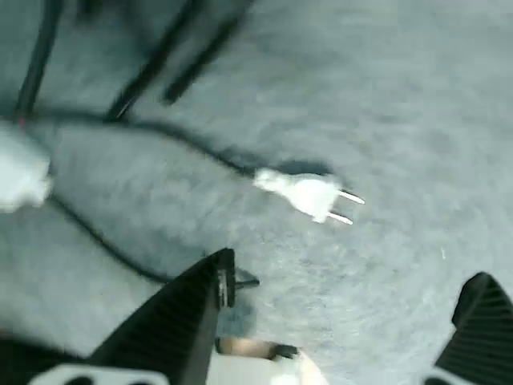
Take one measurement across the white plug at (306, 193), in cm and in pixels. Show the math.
Actual size ≈ 2.0 cm
Edges: (297, 209), (317, 175)
Size in the image = √((317 - 297)² + (209 - 175)²) = 39 px
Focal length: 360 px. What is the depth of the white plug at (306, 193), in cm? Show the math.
Depth = focal length · actual size / size in the image = 360 · 2.0 / 39 = 18.5 cm
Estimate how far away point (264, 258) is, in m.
0.20
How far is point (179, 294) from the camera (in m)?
0.10
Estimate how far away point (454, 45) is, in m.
0.16
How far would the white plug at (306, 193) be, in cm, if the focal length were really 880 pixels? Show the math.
Depth = focal length · actual size / size in the image = 880 · 2.0 / 39 = 45.1 cm
